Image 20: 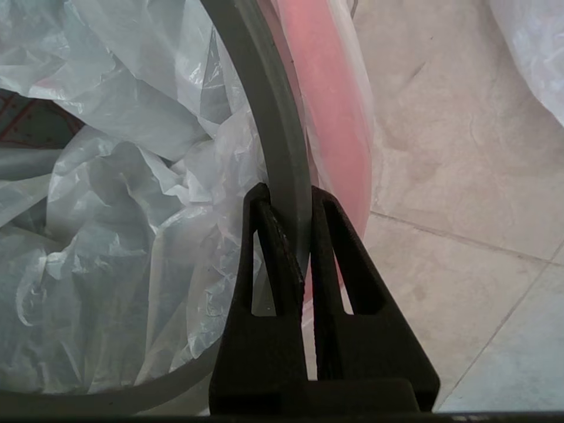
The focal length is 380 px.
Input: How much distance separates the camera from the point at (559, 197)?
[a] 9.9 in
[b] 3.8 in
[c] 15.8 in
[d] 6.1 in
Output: [c]
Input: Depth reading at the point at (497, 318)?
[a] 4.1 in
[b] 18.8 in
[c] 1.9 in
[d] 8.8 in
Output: [b]
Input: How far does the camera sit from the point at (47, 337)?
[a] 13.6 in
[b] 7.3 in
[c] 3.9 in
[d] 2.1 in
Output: [b]
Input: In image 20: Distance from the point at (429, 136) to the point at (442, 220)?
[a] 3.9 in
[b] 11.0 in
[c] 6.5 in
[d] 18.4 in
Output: [a]
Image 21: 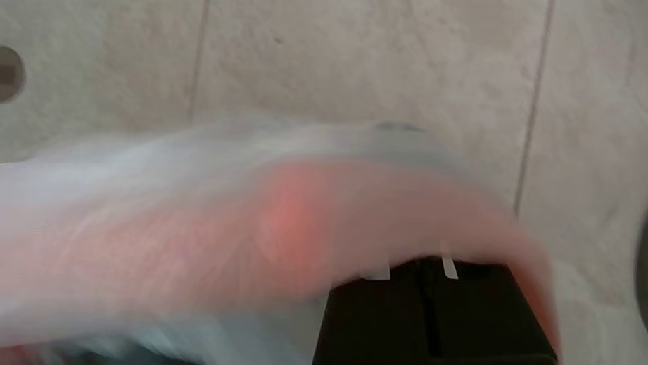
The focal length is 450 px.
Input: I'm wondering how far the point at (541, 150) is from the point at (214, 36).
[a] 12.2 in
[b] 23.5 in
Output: [a]
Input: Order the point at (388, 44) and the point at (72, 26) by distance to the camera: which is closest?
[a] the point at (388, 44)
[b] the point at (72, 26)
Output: [a]
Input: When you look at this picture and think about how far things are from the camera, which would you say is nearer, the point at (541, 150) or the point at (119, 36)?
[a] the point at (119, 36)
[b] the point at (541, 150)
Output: [b]
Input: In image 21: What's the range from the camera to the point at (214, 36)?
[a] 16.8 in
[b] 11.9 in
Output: [a]
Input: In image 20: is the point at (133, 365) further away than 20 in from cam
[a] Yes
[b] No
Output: [b]
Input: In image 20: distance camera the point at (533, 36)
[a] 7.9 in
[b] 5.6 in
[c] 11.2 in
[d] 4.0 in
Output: [c]
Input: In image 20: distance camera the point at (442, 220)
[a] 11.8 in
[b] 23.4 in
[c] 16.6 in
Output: [c]
